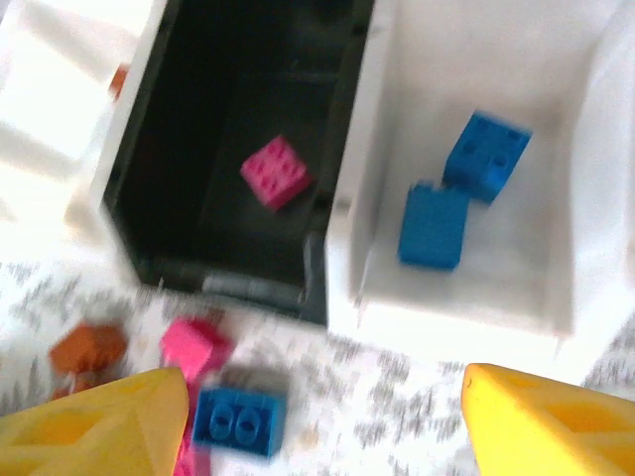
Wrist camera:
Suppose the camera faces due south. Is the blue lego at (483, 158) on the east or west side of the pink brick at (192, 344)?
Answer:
west
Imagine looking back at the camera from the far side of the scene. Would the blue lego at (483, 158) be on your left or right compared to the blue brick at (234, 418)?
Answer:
left
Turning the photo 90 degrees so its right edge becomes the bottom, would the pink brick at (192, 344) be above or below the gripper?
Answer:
above
